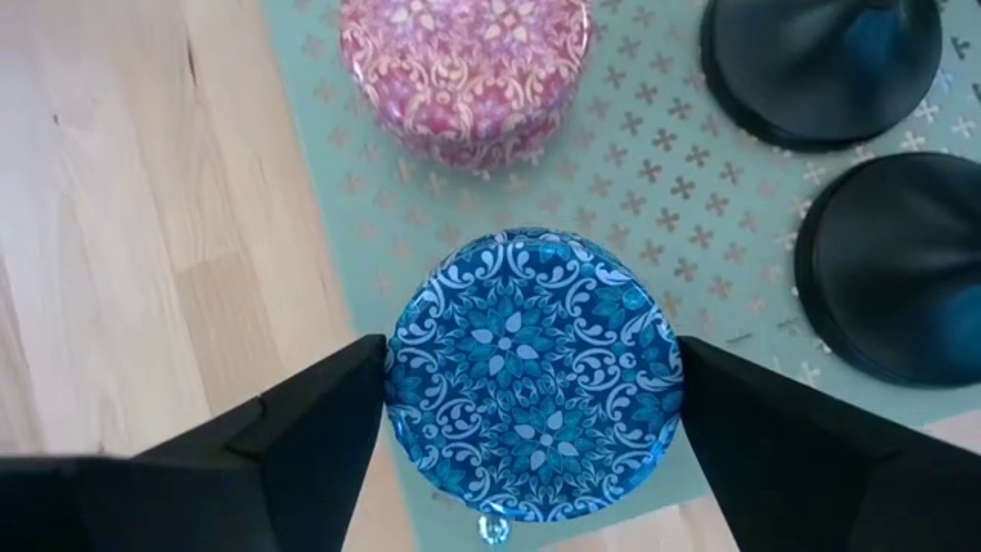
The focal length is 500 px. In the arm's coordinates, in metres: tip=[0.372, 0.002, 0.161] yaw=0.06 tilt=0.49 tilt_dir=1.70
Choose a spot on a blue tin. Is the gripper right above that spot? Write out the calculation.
Blue tin: pixel (534, 368)
Where the gripper would land: (536, 357)
Error right in the image ≈ -0.001 m
Error up in the image ≈ -0.002 m
Image right, in the arm's axes = (cos(yaw), sin(yaw)) = (cos(0.06), sin(0.06)) = (0.998, 0.060)
Image up, in the arm's axes = (-sin(yaw), cos(yaw)) = (-0.060, 0.998)
Move = error right × image right + error up × image up = -0.001 × (0.998, 0.060) + (-0.002) × (-0.060, 0.998) = (-0.001, -0.002) m
Target = tip + move = (0.372, 0.002) + (-0.001, -0.002) = (0.371, 0.000) m
Distance to move = √((-0.001)² + (-0.002)²) = 0.002 m
Lined up (within 0.02 m)? 0.002 < 0.02, so yes
